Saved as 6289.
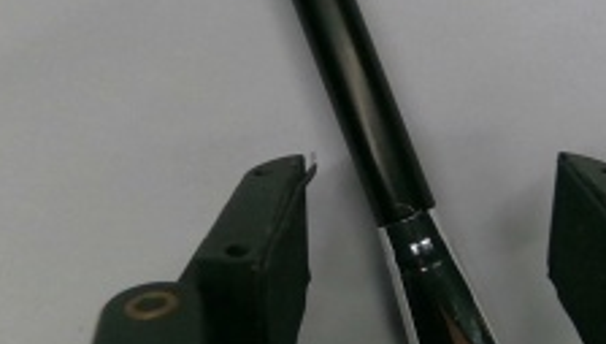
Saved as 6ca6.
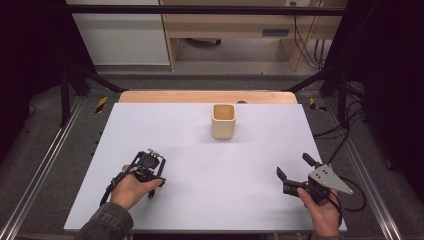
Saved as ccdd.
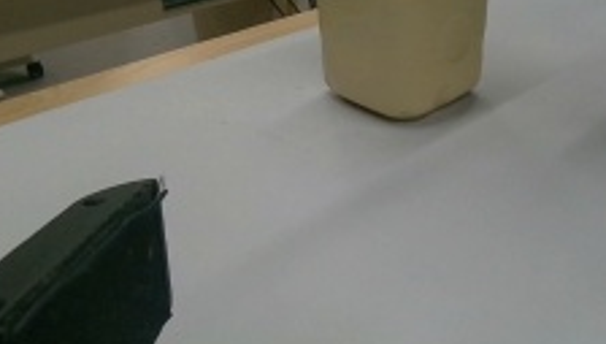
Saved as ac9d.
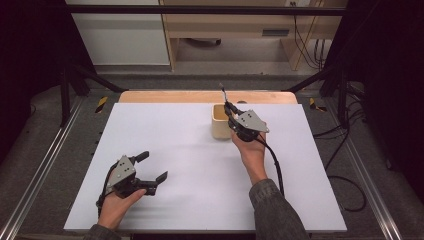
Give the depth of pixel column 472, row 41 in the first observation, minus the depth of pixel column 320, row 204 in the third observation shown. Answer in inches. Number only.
-6.6
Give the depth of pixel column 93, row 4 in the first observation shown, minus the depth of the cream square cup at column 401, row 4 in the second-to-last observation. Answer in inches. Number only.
-6.8
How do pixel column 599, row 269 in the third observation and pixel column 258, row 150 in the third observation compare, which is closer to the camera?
pixel column 599, row 269 in the third observation
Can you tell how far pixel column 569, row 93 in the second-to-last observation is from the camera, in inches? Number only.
14.2
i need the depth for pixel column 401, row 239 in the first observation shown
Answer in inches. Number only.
4.3
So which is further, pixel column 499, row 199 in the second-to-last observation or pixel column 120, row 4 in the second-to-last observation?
pixel column 120, row 4 in the second-to-last observation
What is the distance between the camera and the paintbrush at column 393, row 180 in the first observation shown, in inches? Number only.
4.3
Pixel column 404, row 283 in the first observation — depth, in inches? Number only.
4.3
